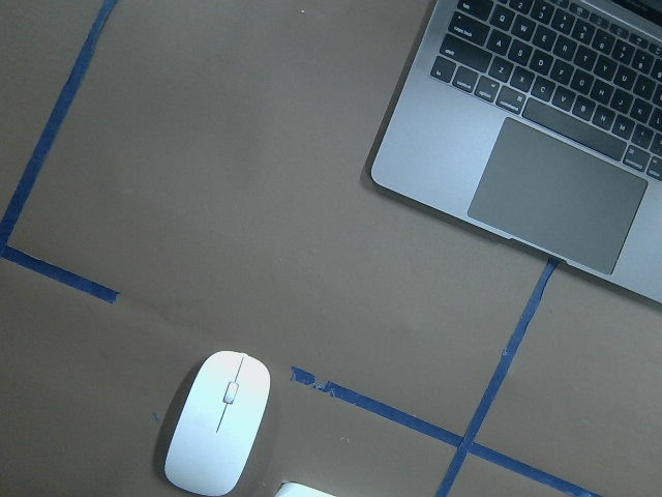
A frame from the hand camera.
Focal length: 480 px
pixel (491, 371) depth from viewpoint:
0.397 m
pixel (419, 133) depth from viewpoint:
0.378 m
pixel (332, 342) depth from viewpoint:
0.381 m
pixel (519, 361) depth from viewpoint:
0.399 m
